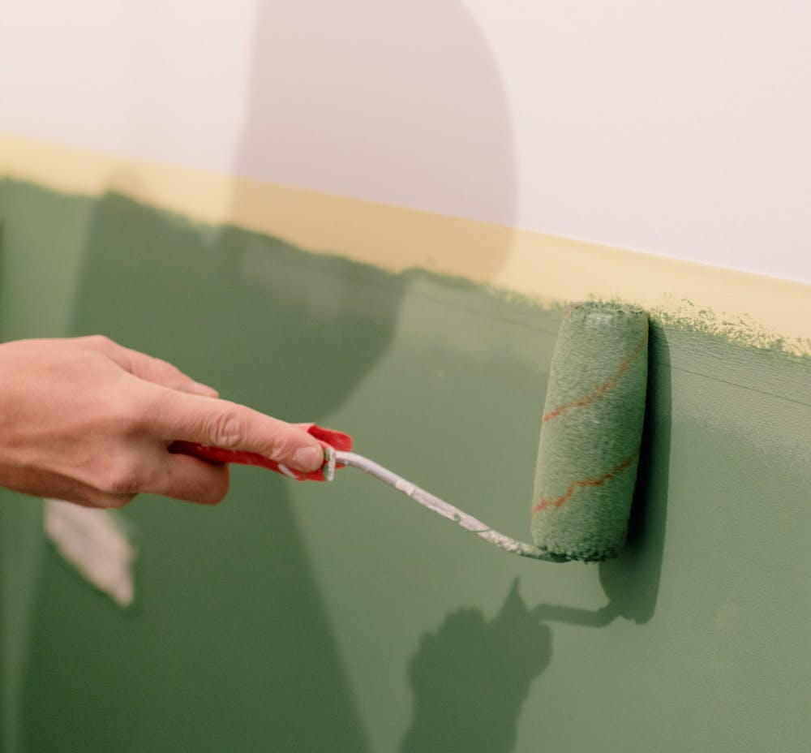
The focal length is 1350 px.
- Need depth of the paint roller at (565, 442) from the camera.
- 54.5 cm
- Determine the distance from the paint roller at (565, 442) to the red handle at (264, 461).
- 13.3 cm
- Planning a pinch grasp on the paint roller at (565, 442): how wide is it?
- 10.0 cm
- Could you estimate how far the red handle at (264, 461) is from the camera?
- 58.6 cm
